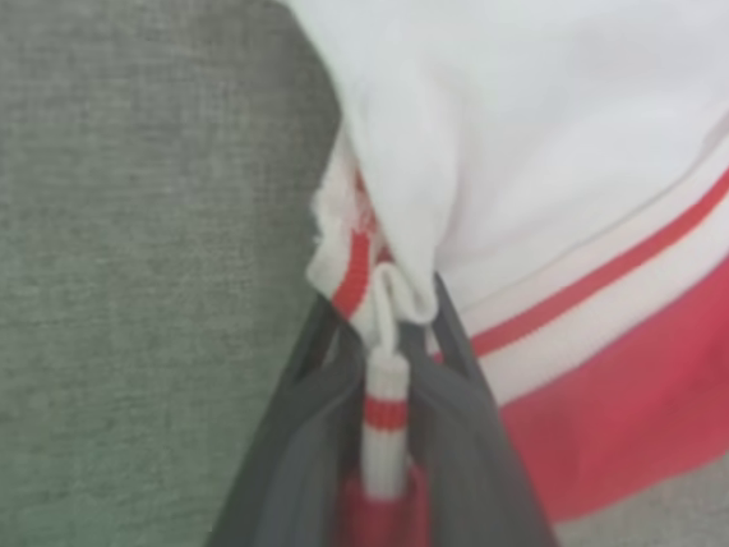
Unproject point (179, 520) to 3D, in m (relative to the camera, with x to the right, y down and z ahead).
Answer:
(-0.032, 0.043, 0.113)

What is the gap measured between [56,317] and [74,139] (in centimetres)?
3.0

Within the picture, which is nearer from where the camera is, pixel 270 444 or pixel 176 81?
pixel 270 444

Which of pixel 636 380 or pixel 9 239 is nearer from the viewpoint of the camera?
pixel 9 239

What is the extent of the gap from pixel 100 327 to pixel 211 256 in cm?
2.2

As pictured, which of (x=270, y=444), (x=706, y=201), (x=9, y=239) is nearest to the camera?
(x=270, y=444)

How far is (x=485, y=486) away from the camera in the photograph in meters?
0.067

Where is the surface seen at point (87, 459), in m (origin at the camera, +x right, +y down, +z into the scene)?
(-0.046, 0.031, 0.109)

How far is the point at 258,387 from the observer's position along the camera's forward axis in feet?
0.382

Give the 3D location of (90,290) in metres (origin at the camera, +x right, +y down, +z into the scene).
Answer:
(-0.046, 0.003, 0.110)

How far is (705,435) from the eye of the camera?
0.140m

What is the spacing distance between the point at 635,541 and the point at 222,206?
0.378 ft

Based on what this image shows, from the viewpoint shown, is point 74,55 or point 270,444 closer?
point 270,444

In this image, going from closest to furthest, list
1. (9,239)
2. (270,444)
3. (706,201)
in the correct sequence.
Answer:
1. (270,444)
2. (9,239)
3. (706,201)

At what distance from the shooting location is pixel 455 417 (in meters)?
0.073

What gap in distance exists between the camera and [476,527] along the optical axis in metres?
0.063

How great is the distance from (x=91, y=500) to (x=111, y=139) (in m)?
0.061

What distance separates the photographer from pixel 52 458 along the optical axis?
0.355 ft

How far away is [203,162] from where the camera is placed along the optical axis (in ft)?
0.378

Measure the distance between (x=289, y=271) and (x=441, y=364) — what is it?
0.046 metres

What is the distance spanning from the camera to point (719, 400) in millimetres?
138

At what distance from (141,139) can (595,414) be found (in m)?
0.104

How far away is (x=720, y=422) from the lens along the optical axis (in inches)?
5.54
